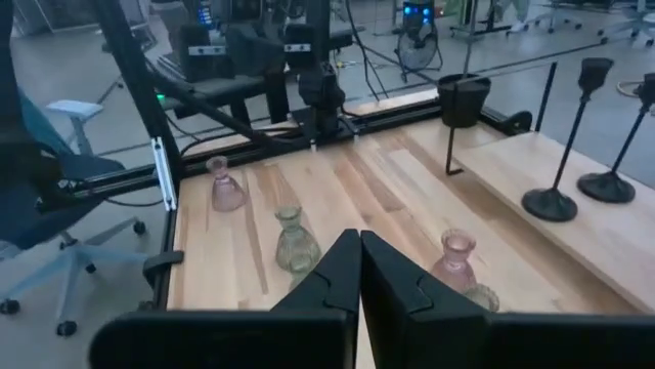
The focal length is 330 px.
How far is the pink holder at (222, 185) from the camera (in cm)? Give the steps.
Actual size ≈ 10.5 cm
Opposite edges: (222, 156), (230, 211)
Apparent size = √((230 − 222)² + (211 − 156)²) = 56 px
Depth = focal length × actual size / apparent size = 330 × 10.5 / 56 = 61.9 cm
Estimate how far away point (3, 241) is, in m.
1.210
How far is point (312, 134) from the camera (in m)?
0.800
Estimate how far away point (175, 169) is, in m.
0.731
